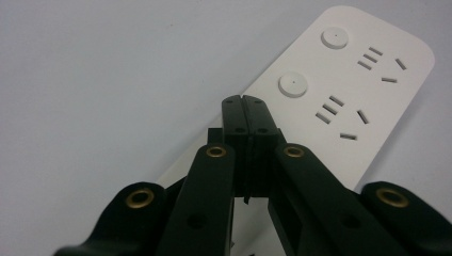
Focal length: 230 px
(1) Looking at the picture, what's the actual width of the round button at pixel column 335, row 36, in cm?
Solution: 1.5 centimeters
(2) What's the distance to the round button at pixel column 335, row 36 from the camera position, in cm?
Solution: 13.2 centimeters
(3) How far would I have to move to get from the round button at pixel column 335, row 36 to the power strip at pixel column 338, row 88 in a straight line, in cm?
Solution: 3.3 centimeters
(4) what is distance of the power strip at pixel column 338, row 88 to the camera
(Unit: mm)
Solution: 121 millimeters
